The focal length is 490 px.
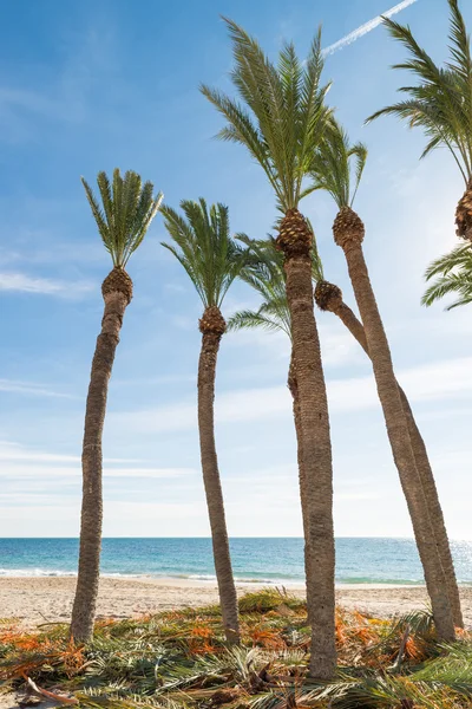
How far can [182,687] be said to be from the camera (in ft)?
19.9

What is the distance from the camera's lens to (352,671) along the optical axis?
6.23 m

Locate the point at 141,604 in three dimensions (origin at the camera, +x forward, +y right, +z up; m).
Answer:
(19.09, -3.72, -9.78)

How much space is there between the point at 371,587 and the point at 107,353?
105 ft

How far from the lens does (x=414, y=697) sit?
175 inches

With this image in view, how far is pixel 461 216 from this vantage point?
9.83 meters

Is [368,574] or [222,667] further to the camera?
[368,574]

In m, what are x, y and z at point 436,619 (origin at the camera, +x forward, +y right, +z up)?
(8.13, 3.34, -4.42)

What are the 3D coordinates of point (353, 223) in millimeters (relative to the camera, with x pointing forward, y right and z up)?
(11438, 2756, 3061)

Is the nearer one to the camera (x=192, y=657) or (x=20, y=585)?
(x=192, y=657)

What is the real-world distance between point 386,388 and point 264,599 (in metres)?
7.73

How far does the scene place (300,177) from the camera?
898 cm

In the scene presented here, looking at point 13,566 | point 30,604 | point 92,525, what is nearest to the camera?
point 92,525

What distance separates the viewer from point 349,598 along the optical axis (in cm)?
2234

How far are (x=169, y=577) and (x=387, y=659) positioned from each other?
45344 mm

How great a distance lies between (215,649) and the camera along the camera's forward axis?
8070mm

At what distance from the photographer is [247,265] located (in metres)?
14.0

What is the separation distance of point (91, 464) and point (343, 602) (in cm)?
1498

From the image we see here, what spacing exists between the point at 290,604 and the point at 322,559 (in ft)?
26.3

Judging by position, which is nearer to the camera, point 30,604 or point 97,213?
point 97,213

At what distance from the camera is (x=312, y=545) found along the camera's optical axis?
6684 millimetres

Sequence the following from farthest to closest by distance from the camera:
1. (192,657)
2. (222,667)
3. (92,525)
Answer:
(92,525)
(192,657)
(222,667)

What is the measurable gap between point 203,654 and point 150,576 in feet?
152
